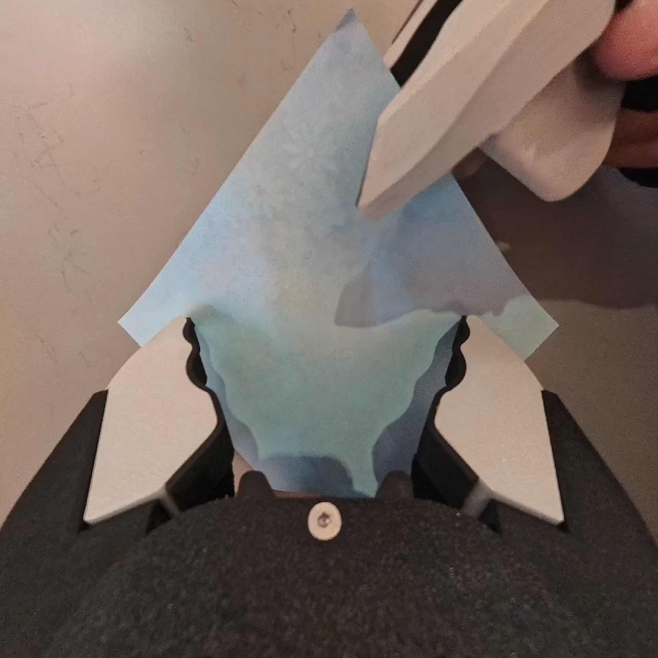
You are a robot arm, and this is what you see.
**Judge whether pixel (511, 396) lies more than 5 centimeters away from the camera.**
Yep

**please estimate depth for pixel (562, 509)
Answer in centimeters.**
5.4 centimeters from the camera.

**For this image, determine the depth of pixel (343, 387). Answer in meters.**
It's roughly 0.134 meters from the lens.

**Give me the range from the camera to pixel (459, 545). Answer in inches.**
Roughly 1.8 inches.

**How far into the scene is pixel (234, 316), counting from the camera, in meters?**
Estimated at 0.137 meters.

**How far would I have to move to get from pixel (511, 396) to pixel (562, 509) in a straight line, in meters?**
Straight line: 0.030 meters.

